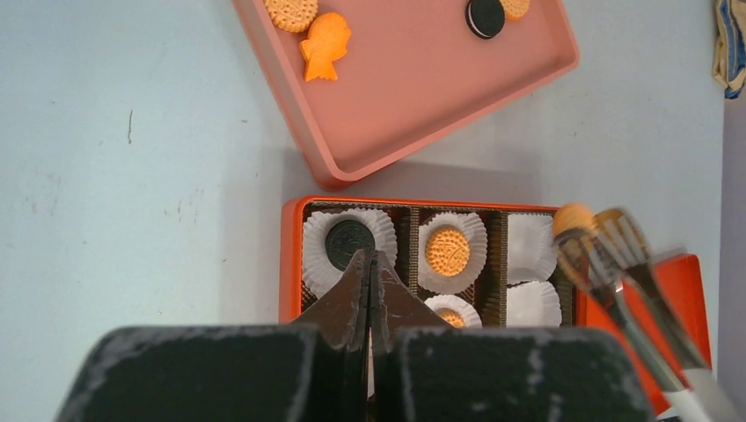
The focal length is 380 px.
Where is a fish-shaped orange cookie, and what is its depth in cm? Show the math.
Pixel: (325, 46)
Endpoints: (304, 40), (343, 55)
Size in pixels = sqrt((343 - 304)^2 + (55 - 40)^2) = 42 px
Real size ≈ 3.5 cm
Distance = focal length * real size / size in pixels = 380 * 3.5 / 42 = 31.7 cm
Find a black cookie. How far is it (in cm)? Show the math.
Pixel: (350, 236)
Endpoints: (327, 256), (366, 228)
Size in pixels = sqrt((366 - 327)^2 + (256 - 228)^2) = 48 px
Real size ≈ 4.4 cm
Distance = focal length * real size / size in pixels = 380 * 4.4 / 48 = 34.8 cm
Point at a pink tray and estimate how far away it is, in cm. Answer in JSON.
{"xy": [428, 76], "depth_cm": 38.2}
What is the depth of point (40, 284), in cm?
25.9
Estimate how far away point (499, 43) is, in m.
0.418
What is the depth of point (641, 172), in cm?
54.5
